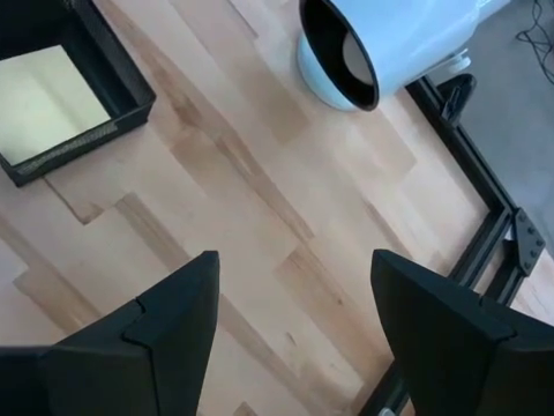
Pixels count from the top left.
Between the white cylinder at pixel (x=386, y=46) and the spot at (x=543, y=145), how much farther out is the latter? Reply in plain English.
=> 187.5cm, approximately.
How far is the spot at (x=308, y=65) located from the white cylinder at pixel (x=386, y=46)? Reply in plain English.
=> roughly 11.4cm
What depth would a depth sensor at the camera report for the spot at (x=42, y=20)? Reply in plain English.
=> The depth is 26.5cm.
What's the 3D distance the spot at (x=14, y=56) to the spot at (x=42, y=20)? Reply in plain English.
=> About 3.3cm.
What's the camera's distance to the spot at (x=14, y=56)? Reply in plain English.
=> Maybe 26.1cm.
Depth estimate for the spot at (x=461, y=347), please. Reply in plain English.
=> Somewhere near 6.8cm.
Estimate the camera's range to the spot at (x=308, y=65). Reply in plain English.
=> Depth: 36.4cm.
